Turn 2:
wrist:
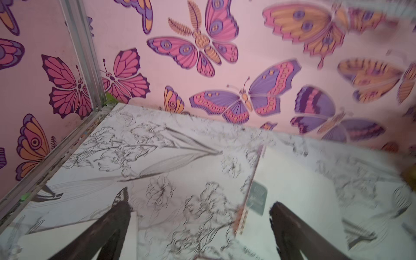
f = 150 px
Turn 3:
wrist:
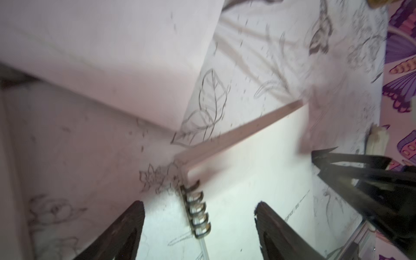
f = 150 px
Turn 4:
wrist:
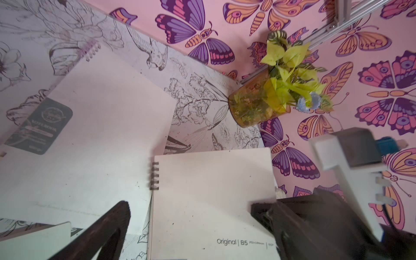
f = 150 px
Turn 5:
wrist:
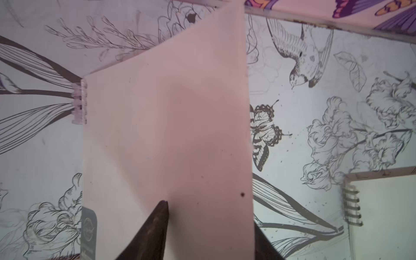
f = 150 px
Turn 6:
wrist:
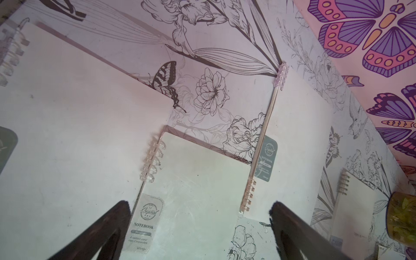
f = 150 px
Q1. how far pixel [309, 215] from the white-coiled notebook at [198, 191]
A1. 9.8 inches

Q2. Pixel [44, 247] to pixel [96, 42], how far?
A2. 7.8 inches

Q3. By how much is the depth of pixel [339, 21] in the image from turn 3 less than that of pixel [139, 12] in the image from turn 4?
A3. 4.1 inches

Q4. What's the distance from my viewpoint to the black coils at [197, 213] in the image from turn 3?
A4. 4.7 inches

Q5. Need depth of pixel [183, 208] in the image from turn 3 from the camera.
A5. 4.7 inches

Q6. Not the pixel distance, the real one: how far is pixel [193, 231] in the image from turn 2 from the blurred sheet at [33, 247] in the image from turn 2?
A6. 8.5 inches

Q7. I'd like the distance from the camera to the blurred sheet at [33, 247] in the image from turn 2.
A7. 7.6 inches

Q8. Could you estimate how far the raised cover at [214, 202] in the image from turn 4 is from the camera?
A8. 8.3 inches

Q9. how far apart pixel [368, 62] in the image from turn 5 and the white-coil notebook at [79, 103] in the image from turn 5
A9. 16.6 inches

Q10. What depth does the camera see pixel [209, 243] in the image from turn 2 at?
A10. 9.1 inches

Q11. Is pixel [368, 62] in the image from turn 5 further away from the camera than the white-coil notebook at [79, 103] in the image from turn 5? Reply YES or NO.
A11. YES

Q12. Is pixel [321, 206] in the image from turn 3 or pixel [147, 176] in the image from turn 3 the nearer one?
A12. pixel [147, 176] in the image from turn 3

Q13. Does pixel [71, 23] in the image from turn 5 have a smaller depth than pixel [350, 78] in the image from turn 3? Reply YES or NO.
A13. YES

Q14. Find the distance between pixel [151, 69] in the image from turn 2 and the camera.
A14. 16.8 inches

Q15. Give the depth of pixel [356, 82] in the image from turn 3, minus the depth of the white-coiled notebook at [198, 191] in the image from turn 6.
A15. 3.8 inches

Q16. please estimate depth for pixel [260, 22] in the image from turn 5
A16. 8.3 inches

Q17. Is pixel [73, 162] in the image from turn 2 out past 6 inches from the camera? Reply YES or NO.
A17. YES

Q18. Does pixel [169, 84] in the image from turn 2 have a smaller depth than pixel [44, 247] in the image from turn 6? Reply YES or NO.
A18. NO

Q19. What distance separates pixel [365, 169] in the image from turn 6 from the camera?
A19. 15.9 inches

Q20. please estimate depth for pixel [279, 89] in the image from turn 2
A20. 17.8 inches

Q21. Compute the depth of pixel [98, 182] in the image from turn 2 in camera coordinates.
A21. 10.6 inches

